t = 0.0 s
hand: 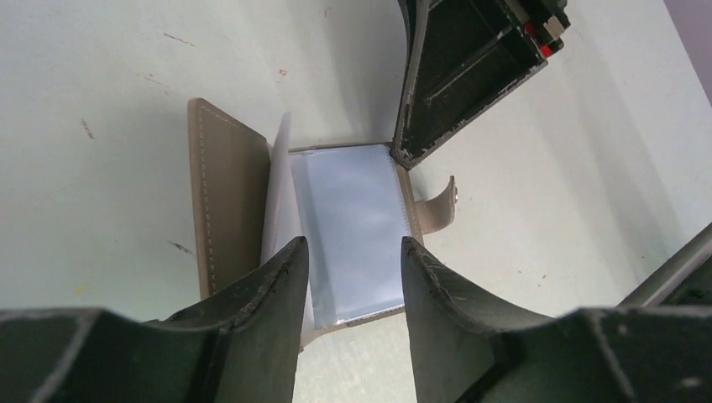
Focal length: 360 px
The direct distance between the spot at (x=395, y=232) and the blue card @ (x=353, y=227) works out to 0.03 m.
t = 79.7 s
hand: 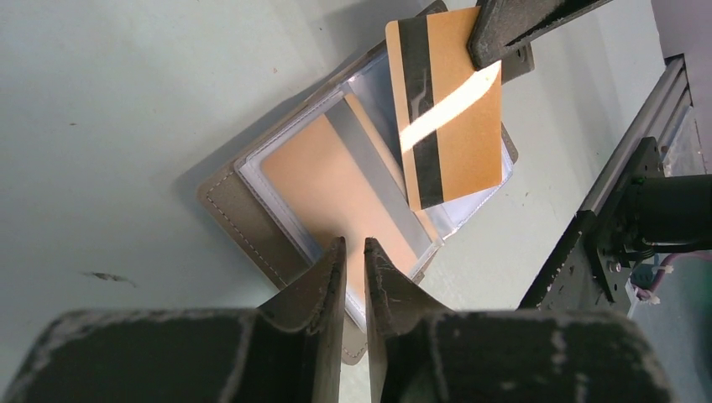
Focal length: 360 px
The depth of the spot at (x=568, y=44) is 0.30 m.
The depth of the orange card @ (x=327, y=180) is 0.15 m.
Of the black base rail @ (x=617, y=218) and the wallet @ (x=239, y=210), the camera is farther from the black base rail.
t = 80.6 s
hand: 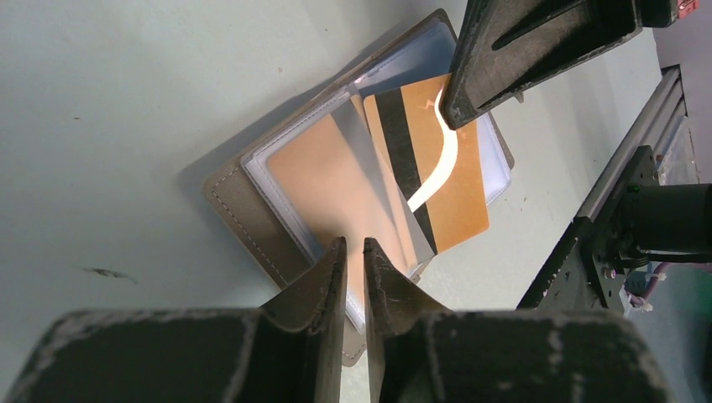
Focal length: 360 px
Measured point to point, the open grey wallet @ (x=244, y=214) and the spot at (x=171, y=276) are 0.03 m apart.
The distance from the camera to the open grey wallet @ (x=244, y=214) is 0.13 m.
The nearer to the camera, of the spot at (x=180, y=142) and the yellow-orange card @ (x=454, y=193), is the spot at (x=180, y=142).
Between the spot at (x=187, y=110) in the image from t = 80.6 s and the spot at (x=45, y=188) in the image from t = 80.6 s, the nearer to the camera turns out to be the spot at (x=45, y=188) in the image from t = 80.6 s.
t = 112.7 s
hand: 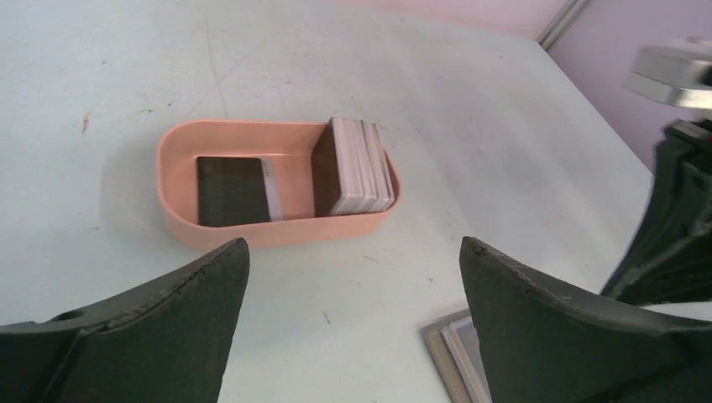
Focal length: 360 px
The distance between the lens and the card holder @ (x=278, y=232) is 0.26 m.
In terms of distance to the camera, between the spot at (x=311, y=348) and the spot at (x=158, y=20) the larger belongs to the spot at (x=158, y=20).
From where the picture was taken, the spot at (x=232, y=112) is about 0.35 m away.
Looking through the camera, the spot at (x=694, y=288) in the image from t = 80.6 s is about 0.53 m away.
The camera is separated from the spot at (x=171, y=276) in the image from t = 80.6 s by 0.12 m.
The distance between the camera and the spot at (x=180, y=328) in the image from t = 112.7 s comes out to 0.09 m.
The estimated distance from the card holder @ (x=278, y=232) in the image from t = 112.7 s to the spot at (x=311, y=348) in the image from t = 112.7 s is 0.09 m.
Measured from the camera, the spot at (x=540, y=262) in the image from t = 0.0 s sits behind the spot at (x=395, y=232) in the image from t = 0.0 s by 0.05 m.
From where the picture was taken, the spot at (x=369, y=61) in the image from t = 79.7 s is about 0.16 m away.
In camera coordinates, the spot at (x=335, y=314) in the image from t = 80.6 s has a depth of 0.09 m.
